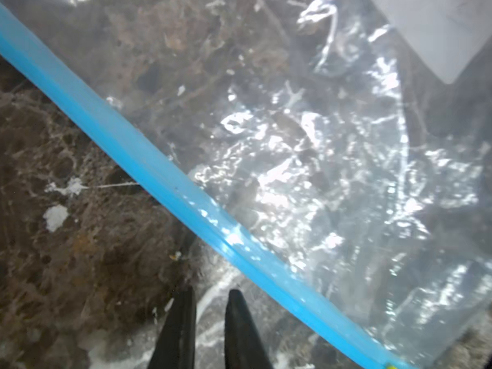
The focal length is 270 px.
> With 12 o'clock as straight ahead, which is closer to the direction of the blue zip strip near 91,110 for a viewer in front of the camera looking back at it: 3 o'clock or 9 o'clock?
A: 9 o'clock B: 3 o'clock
B
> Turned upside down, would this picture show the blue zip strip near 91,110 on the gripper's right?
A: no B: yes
B
